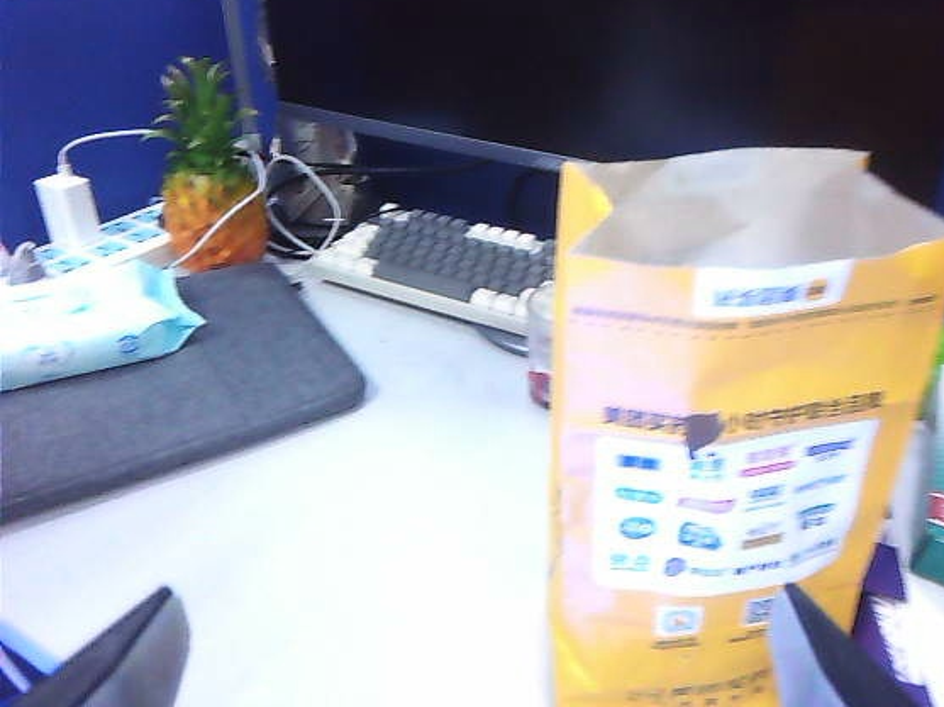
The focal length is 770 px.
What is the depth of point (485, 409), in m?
0.647
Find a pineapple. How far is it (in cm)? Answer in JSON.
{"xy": [212, 173], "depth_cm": 78.6}
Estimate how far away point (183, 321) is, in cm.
66.8
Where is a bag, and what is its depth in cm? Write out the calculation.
Location: (746, 455)
Endpoints: (551, 426), (912, 429)
Apparent span = sqrt((912 - 551)^2 + (429 - 426)^2) = 361 px
True span ≈ 15.1 cm
Distance = focal length * true span / apparent span = 770 * 15.1 / 361 = 32.2 cm
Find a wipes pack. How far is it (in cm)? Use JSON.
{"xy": [85, 326], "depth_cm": 62.5}
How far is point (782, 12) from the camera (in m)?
0.544
